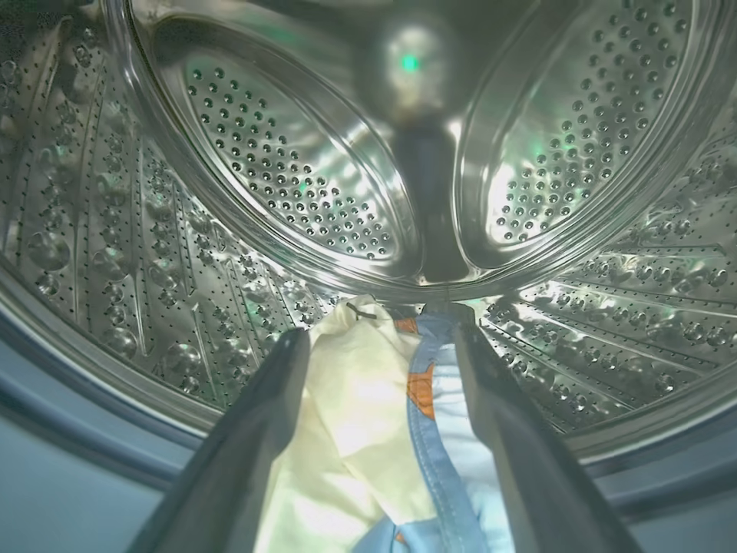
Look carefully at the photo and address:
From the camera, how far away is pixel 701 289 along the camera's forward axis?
0.867 feet

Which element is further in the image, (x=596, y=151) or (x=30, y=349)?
(x=596, y=151)

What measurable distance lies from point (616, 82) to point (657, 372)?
241mm

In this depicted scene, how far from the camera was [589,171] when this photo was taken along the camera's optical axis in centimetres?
35.2

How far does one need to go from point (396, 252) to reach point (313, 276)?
103 millimetres

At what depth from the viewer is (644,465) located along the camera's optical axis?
6.18 inches

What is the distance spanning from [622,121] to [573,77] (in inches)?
2.46

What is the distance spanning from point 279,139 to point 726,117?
0.392 metres

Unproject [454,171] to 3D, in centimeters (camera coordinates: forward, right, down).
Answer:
(36.9, 8.5, -10.4)

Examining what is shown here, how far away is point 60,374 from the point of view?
0.557ft

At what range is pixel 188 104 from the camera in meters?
0.362

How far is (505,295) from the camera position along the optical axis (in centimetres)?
43.1

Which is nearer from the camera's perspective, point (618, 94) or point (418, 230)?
point (618, 94)

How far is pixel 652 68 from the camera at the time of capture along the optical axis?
0.955 feet

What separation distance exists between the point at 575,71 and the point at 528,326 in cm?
24.4

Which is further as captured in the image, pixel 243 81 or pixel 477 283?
pixel 477 283

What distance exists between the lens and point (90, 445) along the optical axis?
0.173 m

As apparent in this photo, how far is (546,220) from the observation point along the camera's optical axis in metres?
0.390

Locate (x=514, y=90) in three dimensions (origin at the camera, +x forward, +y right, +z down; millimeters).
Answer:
(323, 130, -166)

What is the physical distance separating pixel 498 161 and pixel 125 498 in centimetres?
37.2

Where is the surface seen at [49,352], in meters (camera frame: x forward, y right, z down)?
(0.167, -0.137, 0.033)

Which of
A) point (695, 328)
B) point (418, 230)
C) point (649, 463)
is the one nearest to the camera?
point (649, 463)

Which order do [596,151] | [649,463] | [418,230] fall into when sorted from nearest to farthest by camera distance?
[649,463], [596,151], [418,230]
